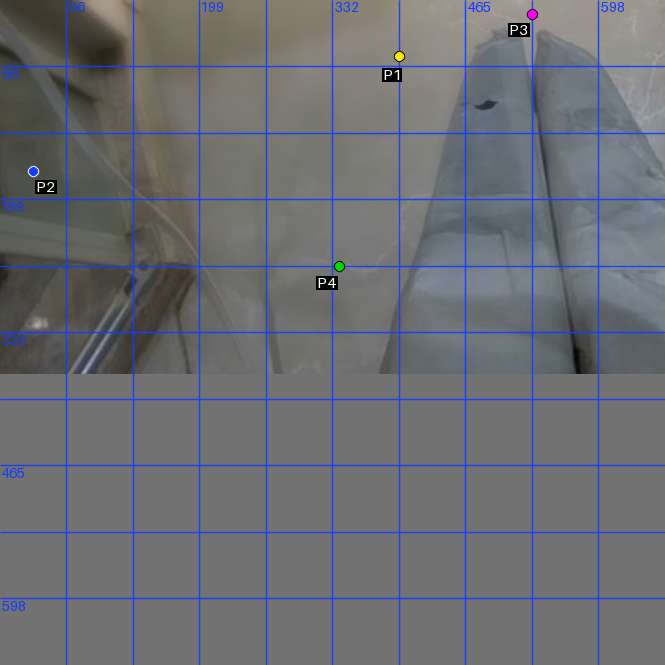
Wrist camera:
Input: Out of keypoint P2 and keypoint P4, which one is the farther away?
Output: I think keypoint P4.
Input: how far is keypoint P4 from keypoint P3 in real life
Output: I get 25.8 centimetres.
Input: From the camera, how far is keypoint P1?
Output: 67.4 centimetres, roughly.
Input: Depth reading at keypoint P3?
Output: Depth: 66.2 centimetres.
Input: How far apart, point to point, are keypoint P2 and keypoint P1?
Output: 29.3 centimetres or so.
